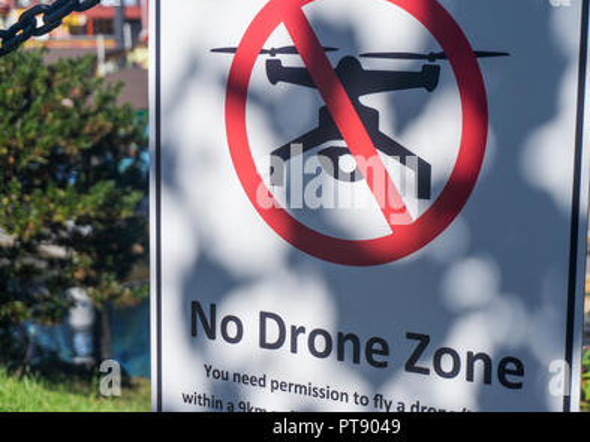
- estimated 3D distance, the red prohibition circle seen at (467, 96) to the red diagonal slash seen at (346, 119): 12 centimeters
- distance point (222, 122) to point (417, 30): 24 centimeters
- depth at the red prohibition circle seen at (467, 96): 116 centimeters
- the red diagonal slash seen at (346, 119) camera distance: 120 centimeters
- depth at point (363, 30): 120 centimeters
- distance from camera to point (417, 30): 118 centimeters
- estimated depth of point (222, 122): 129 centimeters
